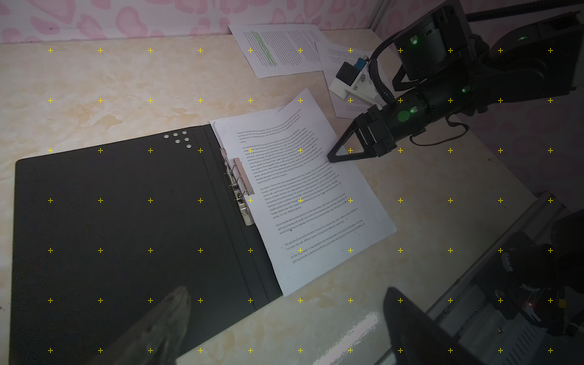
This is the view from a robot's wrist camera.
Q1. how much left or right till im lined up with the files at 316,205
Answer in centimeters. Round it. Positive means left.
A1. -6

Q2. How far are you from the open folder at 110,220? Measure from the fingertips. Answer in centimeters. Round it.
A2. 30

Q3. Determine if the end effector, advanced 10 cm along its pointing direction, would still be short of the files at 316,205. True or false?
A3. true

